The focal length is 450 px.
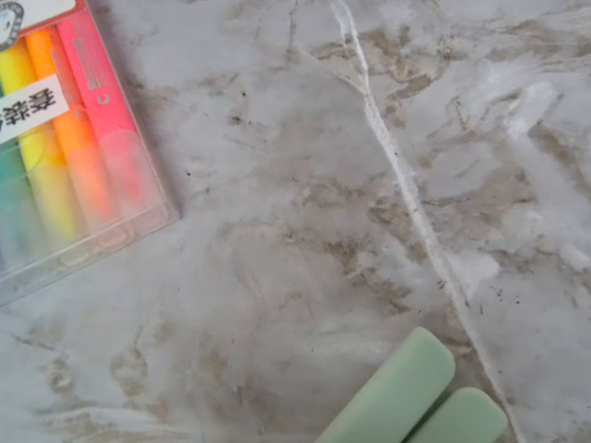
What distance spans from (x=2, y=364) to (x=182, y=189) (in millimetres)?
91

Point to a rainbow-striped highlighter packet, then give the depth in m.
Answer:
(10, 139), 0.187 m

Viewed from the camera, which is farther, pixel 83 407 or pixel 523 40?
pixel 523 40

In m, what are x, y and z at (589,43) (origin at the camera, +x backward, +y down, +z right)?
(-0.202, -0.070, 0.126)

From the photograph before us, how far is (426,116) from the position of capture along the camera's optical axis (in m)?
0.194

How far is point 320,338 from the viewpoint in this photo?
0.527 feet

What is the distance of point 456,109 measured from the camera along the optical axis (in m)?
0.194

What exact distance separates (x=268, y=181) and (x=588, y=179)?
0.125 m

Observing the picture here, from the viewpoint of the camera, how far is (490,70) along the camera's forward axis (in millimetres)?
200

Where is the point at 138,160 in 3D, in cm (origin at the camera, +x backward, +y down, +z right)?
(-18.0, -2.1, -6.0)

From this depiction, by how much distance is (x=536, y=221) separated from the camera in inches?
6.75

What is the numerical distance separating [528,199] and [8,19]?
227 millimetres

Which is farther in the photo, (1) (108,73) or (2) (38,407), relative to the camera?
(1) (108,73)

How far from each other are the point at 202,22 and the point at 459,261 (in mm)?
154

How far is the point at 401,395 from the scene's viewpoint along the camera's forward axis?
126mm

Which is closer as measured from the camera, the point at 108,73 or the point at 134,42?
the point at 108,73

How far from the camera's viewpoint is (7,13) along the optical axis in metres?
0.211

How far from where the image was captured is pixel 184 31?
22.2cm
